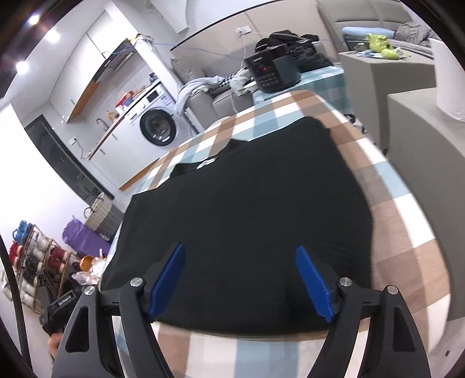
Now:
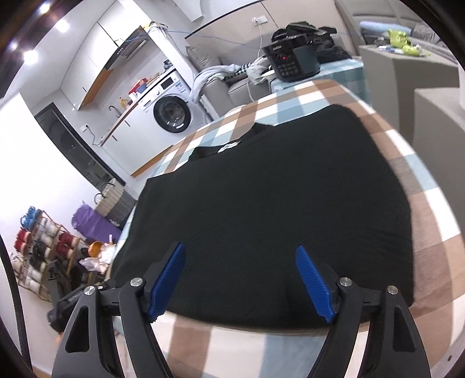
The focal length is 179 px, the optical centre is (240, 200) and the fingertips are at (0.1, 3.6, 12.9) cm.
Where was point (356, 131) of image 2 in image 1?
[325, 143]
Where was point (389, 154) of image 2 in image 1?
[357, 164]
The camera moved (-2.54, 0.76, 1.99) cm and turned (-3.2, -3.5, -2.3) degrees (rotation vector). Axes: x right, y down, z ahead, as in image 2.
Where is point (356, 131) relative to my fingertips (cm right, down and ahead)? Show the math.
In image 1: (325, 143)
Lens distortion: too large to triangulate
Estimated depth ≈ 20.5 cm
Right of the camera ≈ 16.9 cm
Down from the camera ≈ -10.0 cm
From the fingertips = (right, down, depth) - fingertips = (16.9, -10.0, 20.5) - (0.1, 3.6, 12.9) = (16.8, -13.6, 7.6) cm
Would closing now pinch that exact spot? no
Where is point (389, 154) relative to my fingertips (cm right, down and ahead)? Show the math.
In image 1: (357, 164)
Lens distortion: too large to triangulate
Estimated depth ≈ 18.7 cm
Right of the camera ≈ 21.7 cm
Down from the camera ≈ -6.7 cm
From the fingertips = (right, down, depth) - fingertips = (21.7, -6.7, 18.7) - (0.1, 3.6, 12.9) = (21.6, -10.3, 5.8) cm
Would closing now pinch that exact spot? no
